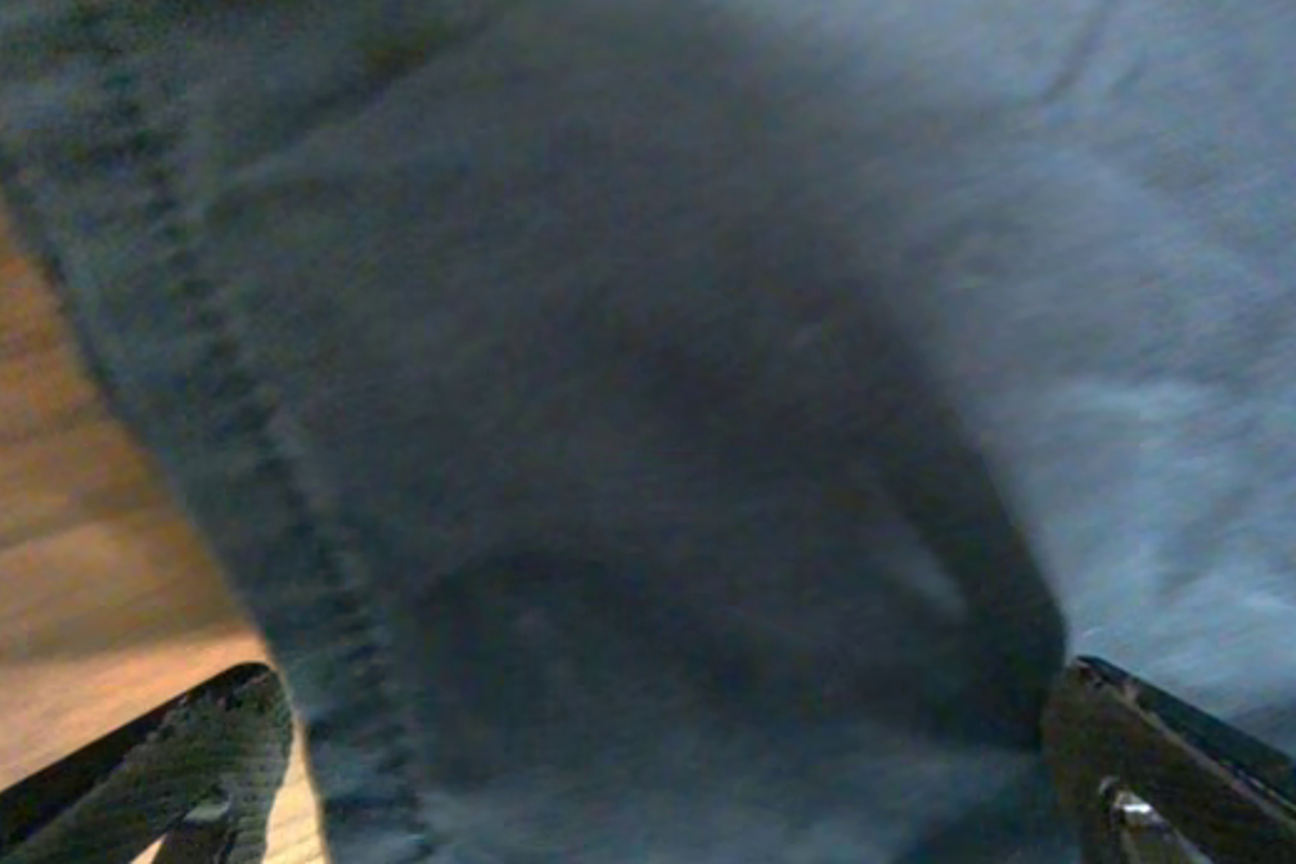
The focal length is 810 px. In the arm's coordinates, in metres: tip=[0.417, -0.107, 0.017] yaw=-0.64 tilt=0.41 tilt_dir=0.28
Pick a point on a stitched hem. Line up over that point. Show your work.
Stitched hem: at (242, 468)
Going straight down, the gripper lands at: (630, 643)
Offset right in the image ≈ -0.050 m
Offset up in the image ≈ 0.025 m
Image right, in the arm's axes = (cos(yaw), sin(yaw)) = (cos(-0.64), sin(-0.64)) = (0.802, -0.597)
Image up, in the arm's axes = (-sin(yaw), cos(yaw)) = (0.597, 0.802)
Move = offset right * image right + offset up * image up = -0.050 * (0.802, -0.597) + 0.025 * (0.597, 0.802) = (-0.025, 0.050) m
Goal = tip + move = (0.417, -0.107) + (-0.025, 0.050) = (0.392, -0.057) m
Length of the move = sqrt((-0.025)^2 + 0.050^2) = 0.056 m
Lined up before moving (within 0.02 m)? 0.056 >= 0.02, so no
